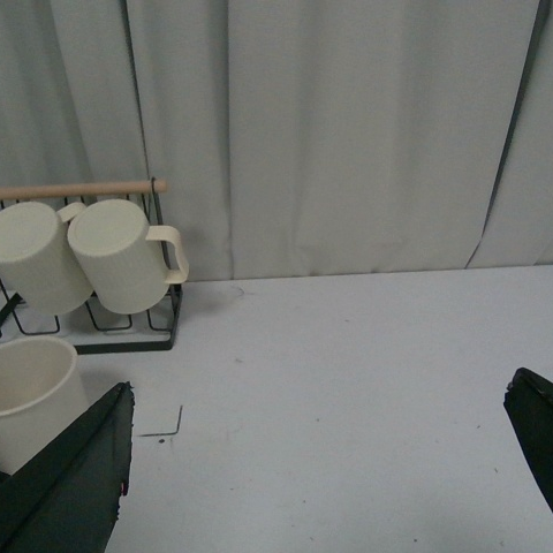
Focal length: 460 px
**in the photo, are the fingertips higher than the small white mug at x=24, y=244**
No.

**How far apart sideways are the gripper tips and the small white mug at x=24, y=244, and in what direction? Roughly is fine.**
Left 23 centimeters.

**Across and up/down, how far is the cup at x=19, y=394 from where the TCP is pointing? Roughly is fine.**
Left 23 centimeters, down 22 centimeters.

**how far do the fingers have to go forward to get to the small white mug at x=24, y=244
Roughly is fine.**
30 centimeters.

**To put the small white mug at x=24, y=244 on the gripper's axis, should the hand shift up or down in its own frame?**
Down.

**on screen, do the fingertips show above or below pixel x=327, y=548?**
Above.

